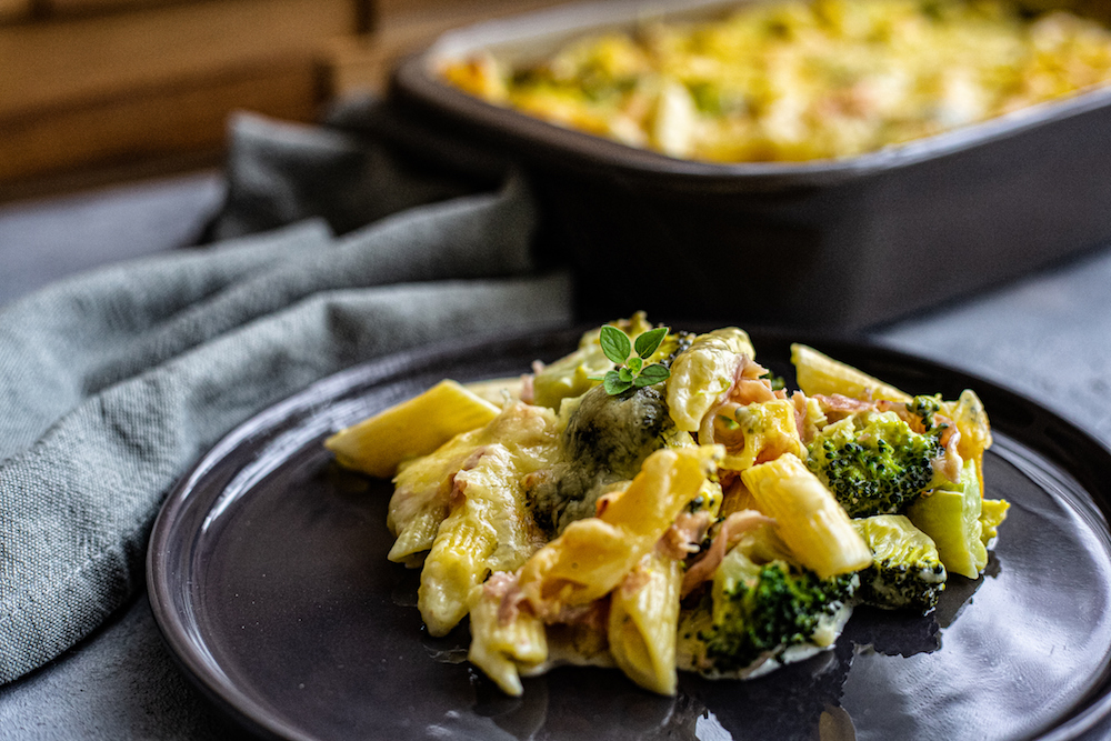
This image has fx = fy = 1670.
I'm wondering whether the fresh oregano sprig at (632, 363) is less wide than 0.7 cm. Write 1 for yes and 0 for no.
0

How far should the jaws open to grab the broccoli floret at (768, 613)? Report lengths in cm.
Just about 3.5 cm.

What's the minimum gripper opening that fits around the pasta tube at (616, 532)? Report lengths in cm.
Maybe 1.4 cm.

The pasta tube at (616, 532): how long? Report lengths in cm.
About 5.0 cm, I think.

